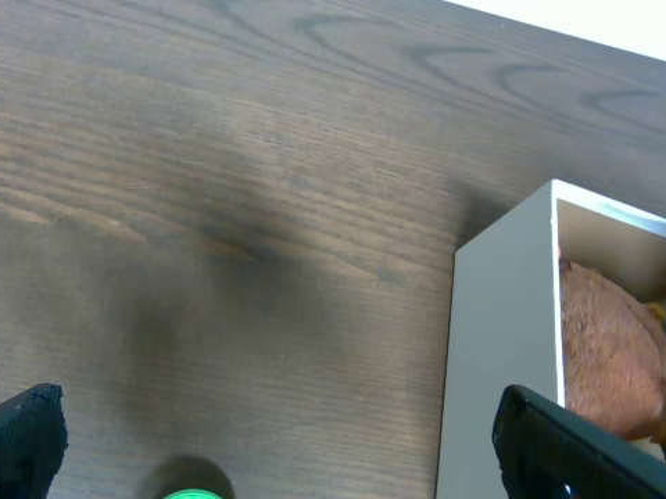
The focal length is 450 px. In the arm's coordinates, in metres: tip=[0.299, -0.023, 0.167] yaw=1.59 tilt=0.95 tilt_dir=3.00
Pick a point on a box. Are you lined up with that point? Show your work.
Box: at (648, 251)
Spot straight below the gripper: (201, 454)
Gap right in the picture ≈ 0.265 m
Gap up in the picture ≈ 0.117 m
Picture right, in the arm's axes = (cos(yaw), sin(yaw)) = (cos(1.59), sin(1.59)) = (-0.019, 1.000)
Picture up, in the arm's axes = (-sin(yaw), cos(yaw)) = (-1.000, -0.019)
Move = gap right × picture right + gap up × picture up = 0.265 × (-0.019, 1.000) + 0.117 × (-1.000, -0.019) = (-0.122, 0.263) m
Goal = tip + move = (0.299, -0.023) + (-0.122, 0.263) = (0.177, 0.240) m
Length of the move = √((-0.122)² + 0.263²) = 0.290 m
Lined up (within 0.02 m)? 0.290 ≥ 0.02, so no
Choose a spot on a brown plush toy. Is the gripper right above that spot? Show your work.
Brown plush toy: at (618, 347)
Spot straight below the gripper: (201, 454)
Gap right in the picture ≈ 0.215 m
Gap up in the picture ≈ 0.053 m
Picture right, in the arm's axes = (cos(yaw), sin(yaw)) = (cos(1.59), sin(1.59)) = (-0.019, 1.000)
Picture up, in the arm's axes = (-sin(yaw), cos(yaw)) = (-1.000, -0.019)
Move = gap right × picture right + gap up × picture up = 0.215 × (-0.019, 1.000) + 0.053 × (-1.000, -0.019) = (-0.057, 0.214) m
Goal = tip + move = (0.299, -0.023) + (-0.057, 0.214) = (0.242, 0.191) m
Length of the move = √((-0.057)² + 0.214²) = 0.221 m
Lined up (within 0.02 m)? 0.221 ≥ 0.02, so no
